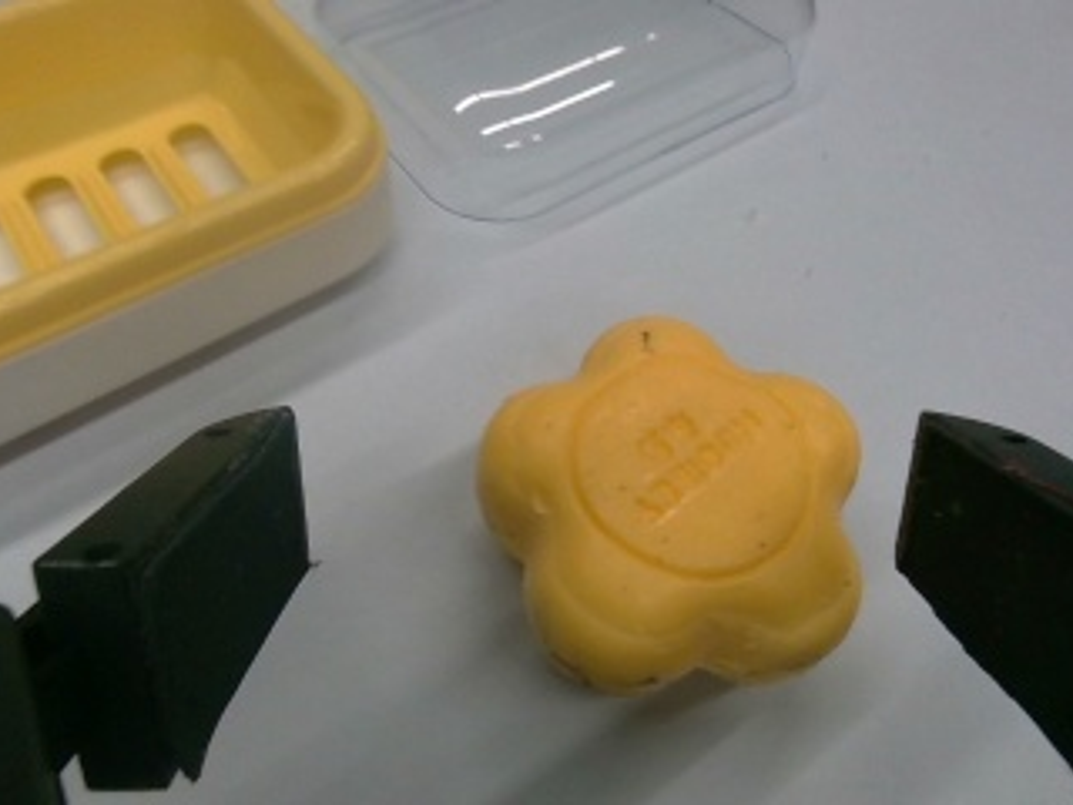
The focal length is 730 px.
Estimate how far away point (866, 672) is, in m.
0.13
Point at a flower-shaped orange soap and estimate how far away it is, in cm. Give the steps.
Location: (679, 504)
Edge pixels: (481, 504), (843, 504)
Size in the image = 843 - 481 = 362 px
Real size ≈ 5.7 cm
Depth = focal length · real size / size in the image = 730 · 5.7 / 362 = 11.5 cm
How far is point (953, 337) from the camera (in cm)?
17.3
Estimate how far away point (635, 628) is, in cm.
10.1
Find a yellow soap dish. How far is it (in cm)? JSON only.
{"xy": [75, 202], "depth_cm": 17.2}
